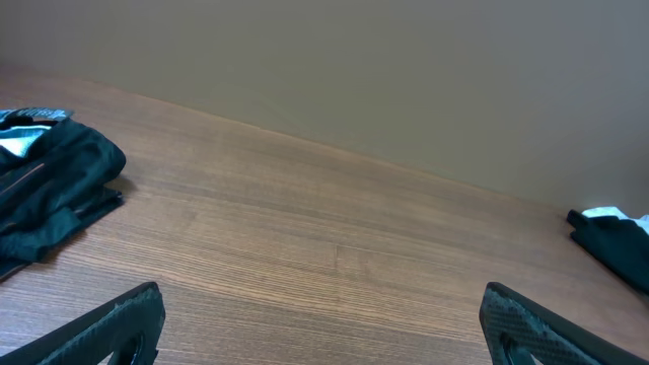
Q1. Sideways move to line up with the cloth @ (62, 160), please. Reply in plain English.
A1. About 10.0 inches left, I think.

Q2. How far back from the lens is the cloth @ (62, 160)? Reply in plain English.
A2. I'd say 12.4 inches.

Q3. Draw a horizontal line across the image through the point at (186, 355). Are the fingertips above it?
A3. Yes.

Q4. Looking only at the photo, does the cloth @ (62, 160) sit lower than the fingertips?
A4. No.

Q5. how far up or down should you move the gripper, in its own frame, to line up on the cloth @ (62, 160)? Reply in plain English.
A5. The gripper should go 1.8 inches down.

